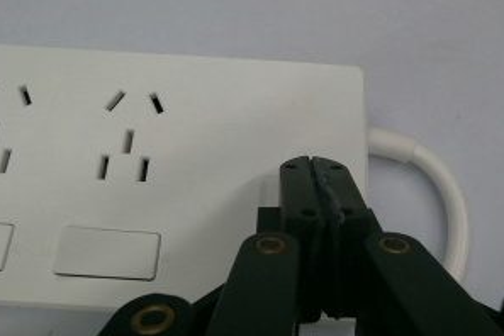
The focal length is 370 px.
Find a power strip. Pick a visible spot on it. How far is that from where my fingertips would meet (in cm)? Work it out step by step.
Where the fingertips would meet: pixel (318, 193), depth ≈ 11.2 cm
Power strip: pixel (138, 153), depth ≈ 11.6 cm
Forward = object depth − fingertip depth = 11.6 − 11.2 = 0.4 cm
Right of the fingertips ≈ -5.6 cm
Down from the fingertips ≈ -1.3 cm
Distance = √(forward² + right² + down²) = √(0.4² + (-5.6)² + (-1.3)²) = 5.8 cm
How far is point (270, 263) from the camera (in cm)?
7.0
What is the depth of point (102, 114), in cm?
12.0
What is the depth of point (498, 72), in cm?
15.6
